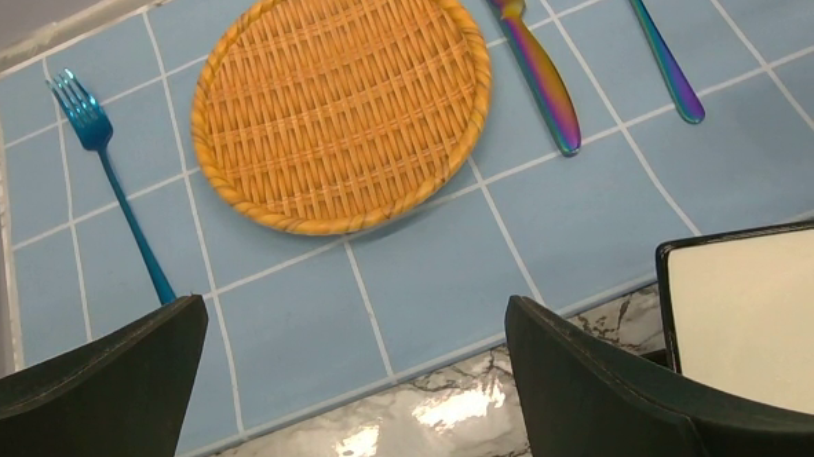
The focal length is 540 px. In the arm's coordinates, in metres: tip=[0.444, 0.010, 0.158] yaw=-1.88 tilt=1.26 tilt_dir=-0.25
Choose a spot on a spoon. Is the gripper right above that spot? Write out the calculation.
Spoon: at (690, 106)
Where the gripper would land: (421, 377)
Gap right in the image ≈ 0.152 m
Gap up in the image ≈ 0.136 m
Image right, in the arm's axes = (cos(yaw), sin(yaw)) = (cos(-1.88), sin(-1.88)) = (-0.304, -0.953)
Image up, in the arm's axes = (-sin(yaw), cos(yaw)) = (0.953, -0.304)
Move = gap right × image right + gap up × image up = 0.152 × (-0.304, -0.953) + 0.136 × (0.953, -0.304) = (0.083, -0.186) m
Goal = tip + move = (0.444, 0.010) + (0.083, -0.186) = (0.527, -0.176) m
Length of the move = √(0.083² + (-0.186)²) = 0.204 m
Lined up (within 0.02 m)? 0.204 ≥ 0.02, so no
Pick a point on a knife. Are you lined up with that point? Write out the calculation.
Knife: at (543, 77)
Where the gripper would land: (421, 377)
Gap right in the image ≈ 0.078 m
Gap up in the image ≈ 0.163 m
Image right, in the arm's axes = (cos(yaw), sin(yaw)) = (cos(-1.88), sin(-1.88)) = (-0.304, -0.953)
Image up, in the arm's axes = (-sin(yaw), cos(yaw)) = (0.953, -0.304)
Move = gap right × image right + gap up × image up = 0.078 × (-0.304, -0.953) + 0.163 × (0.953, -0.304) = (0.132, -0.124) m
Goal = tip + move = (0.444, 0.010) + (0.132, -0.124) = (0.576, -0.114) m
Length of the move = √(0.132² + (-0.124)²) = 0.181 m
Lined up (within 0.02 m)? 0.181 ≥ 0.02, so no
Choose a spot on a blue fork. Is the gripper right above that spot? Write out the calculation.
Blue fork: at (92, 127)
Where the gripper would land: (421, 377)
Gap right in the image ≈ -0.211 m
Gap up in the image ≈ 0.169 m
Image right, in the arm's axes = (cos(yaw), sin(yaw)) = (cos(-1.88), sin(-1.88)) = (-0.304, -0.953)
Image up, in the arm's axes = (-sin(yaw), cos(yaw)) = (0.953, -0.304)
Move = gap right × image right + gap up × image up = -0.211 × (-0.304, -0.953) + 0.169 × (0.953, -0.304) = (0.225, 0.150) m
Goal = tip + move = (0.444, 0.010) + (0.225, 0.150) = (0.669, 0.160) m
Length of the move = √(0.225² + 0.150²) = 0.270 m
Lined up (within 0.02 m)? 0.270 ≥ 0.02, so no
